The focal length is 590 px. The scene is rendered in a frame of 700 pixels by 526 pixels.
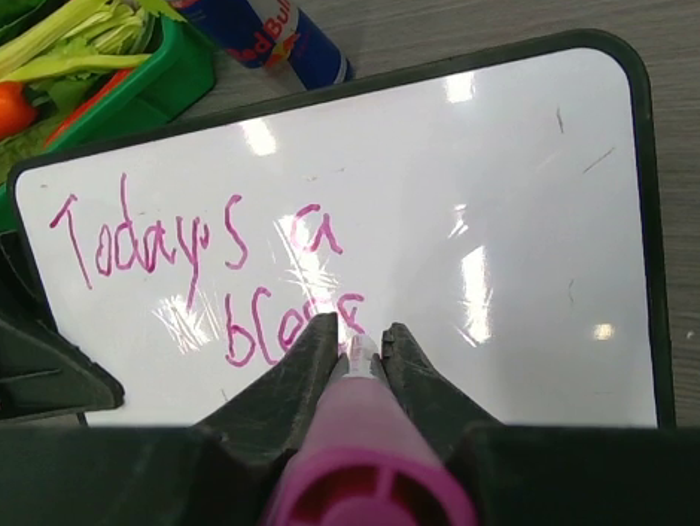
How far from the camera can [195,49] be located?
0.480 metres

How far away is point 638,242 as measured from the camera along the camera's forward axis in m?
0.185

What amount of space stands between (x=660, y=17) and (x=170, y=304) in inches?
11.61

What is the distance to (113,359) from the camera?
30.5 centimetres

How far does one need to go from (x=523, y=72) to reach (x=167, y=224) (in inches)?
6.51

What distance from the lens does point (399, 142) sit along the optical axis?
0.687ft

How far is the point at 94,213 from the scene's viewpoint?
0.283 meters

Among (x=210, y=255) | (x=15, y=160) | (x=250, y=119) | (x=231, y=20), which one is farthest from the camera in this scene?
(x=15, y=160)

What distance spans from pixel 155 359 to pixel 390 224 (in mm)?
147

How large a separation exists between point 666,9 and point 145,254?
29.8 cm

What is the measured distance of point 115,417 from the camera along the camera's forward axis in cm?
31.8

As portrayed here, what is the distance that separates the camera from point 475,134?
0.198 m

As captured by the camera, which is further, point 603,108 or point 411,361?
point 603,108

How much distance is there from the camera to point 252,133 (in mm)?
234

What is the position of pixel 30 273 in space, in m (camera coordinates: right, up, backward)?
(-0.181, -0.006, -0.335)

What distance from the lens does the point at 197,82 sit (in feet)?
1.620

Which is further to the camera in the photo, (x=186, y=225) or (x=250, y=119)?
(x=186, y=225)

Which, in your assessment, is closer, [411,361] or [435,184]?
[411,361]

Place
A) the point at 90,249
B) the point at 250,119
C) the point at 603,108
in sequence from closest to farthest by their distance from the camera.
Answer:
the point at 603,108, the point at 250,119, the point at 90,249

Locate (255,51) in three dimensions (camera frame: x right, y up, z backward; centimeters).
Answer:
(-5.8, 12.9, -35.8)

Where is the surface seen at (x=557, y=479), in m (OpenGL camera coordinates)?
(0.012, -0.012, -0.032)

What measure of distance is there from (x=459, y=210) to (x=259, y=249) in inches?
3.46

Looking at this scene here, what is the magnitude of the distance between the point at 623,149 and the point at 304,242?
0.122 m
